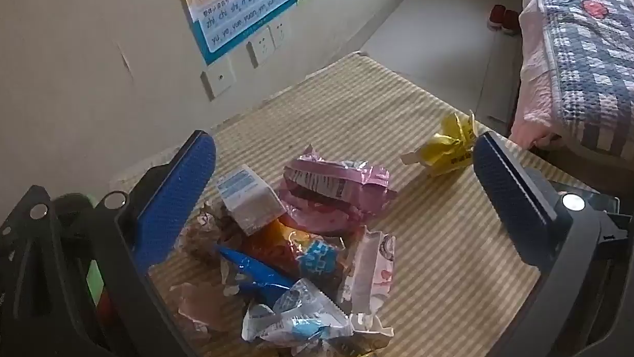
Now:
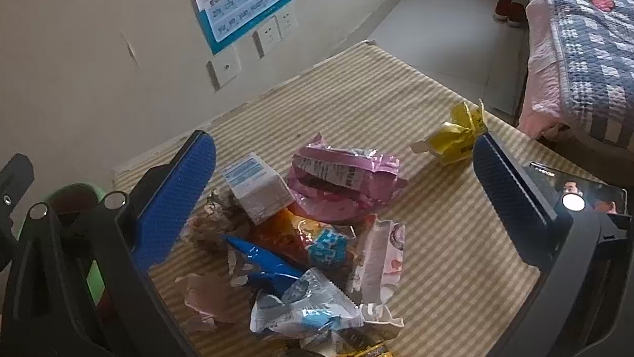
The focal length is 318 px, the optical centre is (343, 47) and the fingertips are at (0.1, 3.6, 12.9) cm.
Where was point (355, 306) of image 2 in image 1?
[345, 315]
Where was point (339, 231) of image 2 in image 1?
[329, 242]
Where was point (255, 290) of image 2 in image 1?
[248, 300]
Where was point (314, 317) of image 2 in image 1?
[304, 327]
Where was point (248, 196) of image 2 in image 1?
[240, 208]
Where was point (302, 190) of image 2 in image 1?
[293, 201]
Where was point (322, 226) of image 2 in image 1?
[313, 237]
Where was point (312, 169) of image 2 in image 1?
[302, 181]
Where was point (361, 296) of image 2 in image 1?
[350, 306]
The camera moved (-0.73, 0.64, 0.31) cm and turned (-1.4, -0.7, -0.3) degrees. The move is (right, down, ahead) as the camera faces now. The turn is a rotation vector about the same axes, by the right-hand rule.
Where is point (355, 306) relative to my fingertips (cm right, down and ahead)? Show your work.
In image 1: (345, 315)
Lens distortion: too large to triangulate
Estimated depth ≈ 20.3 cm
Right of the camera ≈ 1.0 cm
Down from the camera ≈ 22.0 cm
Offset = (right, down, depth) - fingertips = (1.0, 22.0, 20.3) - (0.1, 3.6, 12.9) = (0.9, 18.4, 7.4) cm
Between the fingers? no
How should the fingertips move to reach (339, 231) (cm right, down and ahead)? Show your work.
In image 1: (329, 242)
Lens distortion: too large to triangulate
Estimated depth ≈ 26.2 cm
Right of the camera ≈ -0.3 cm
Down from the camera ≈ 17.2 cm
Offset = (right, down, depth) - fingertips = (-0.3, 17.2, 26.2) - (0.1, 3.6, 12.9) = (-0.4, 13.6, 13.3) cm
Between the fingers? no
